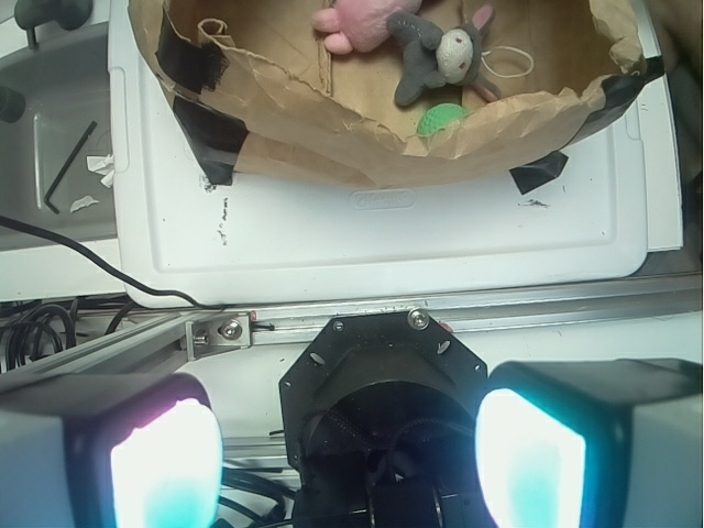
Query: Estimate the real-world distance between the surface at (517,292) and the metal rail at pixel (461,315). Tell me briefly.
Result: 4.6 centimeters or so.
Query: Estimate the real-world distance between the surface at (514,295) and the surface at (122,41). Tell me briefly.
Result: 38.0 centimeters or so.
Query: Estimate the real-world distance between the surface at (391,113) and the surface at (495,354). Tell me briefly.
Result: 19.8 centimeters or so.
Query: Estimate the real-world distance between the surface at (430,66) and the surface at (427,33). Tell me briefly.
Result: 2.2 centimeters or so.
Query: Could you estimate how far the metal rail at pixel (461,315) is from the camera? Tell me briefly.
Result: Maybe 27.2 centimeters.
Query: I want to know how far the surface at (514,295) is from the camera. Tell me briefly.
Result: Maybe 27.0 centimeters.
Query: How far back from the lens is the surface at (517,292)? Tell me briefly.
Result: Approximately 27.0 centimeters.
Query: What distance is the surface at (391,113) from the camera at? Tell me briefly.
Result: Somewhere near 27.1 centimeters.
